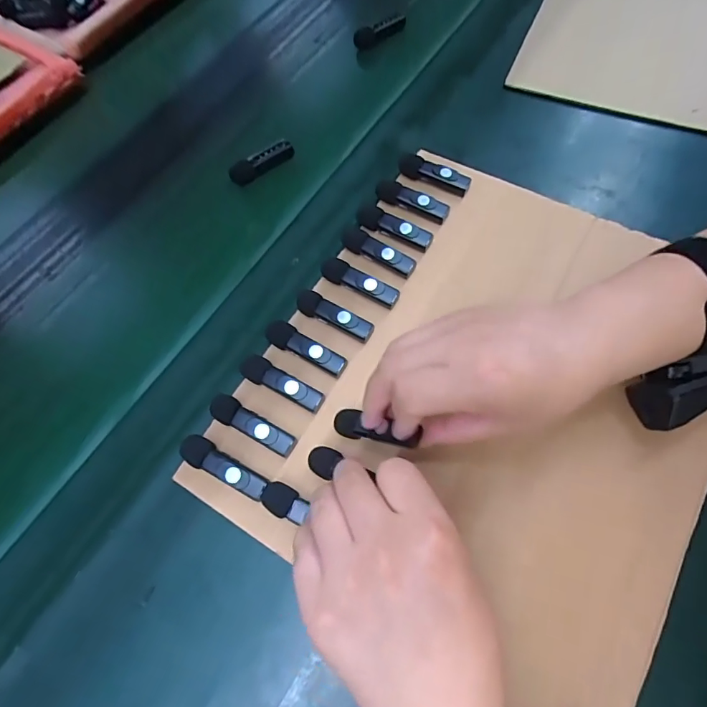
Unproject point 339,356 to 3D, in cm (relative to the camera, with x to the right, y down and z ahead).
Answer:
(-1.0, 0.2, 33.0)

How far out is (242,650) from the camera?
0.27 m

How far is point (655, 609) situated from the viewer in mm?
260

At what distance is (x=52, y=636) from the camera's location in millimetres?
276

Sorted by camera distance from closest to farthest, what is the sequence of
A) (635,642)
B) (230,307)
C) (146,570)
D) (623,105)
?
(635,642) → (146,570) → (230,307) → (623,105)

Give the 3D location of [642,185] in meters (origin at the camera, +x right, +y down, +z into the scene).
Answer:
(0.250, -0.145, 0.395)

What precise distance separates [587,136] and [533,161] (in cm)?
5.7

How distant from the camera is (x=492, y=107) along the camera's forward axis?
0.45 m

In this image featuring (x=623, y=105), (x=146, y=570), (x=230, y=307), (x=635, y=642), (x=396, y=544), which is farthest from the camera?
(x=623, y=105)

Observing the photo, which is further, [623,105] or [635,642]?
[623,105]

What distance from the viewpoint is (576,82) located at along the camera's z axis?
1.764 feet

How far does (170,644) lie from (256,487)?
4.00 inches

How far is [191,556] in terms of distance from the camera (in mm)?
292

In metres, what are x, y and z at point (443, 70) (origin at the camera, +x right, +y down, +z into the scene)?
(0.093, -0.293, 0.474)

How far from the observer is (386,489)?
0.722 feet

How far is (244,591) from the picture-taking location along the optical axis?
283mm

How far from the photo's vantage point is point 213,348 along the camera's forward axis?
0.36 metres

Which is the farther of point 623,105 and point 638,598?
point 623,105

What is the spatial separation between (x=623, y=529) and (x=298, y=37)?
0.62m

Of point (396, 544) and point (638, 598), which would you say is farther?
point (638, 598)

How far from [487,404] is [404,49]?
18.69 inches

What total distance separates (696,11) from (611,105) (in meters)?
0.11

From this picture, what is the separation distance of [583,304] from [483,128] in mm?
259
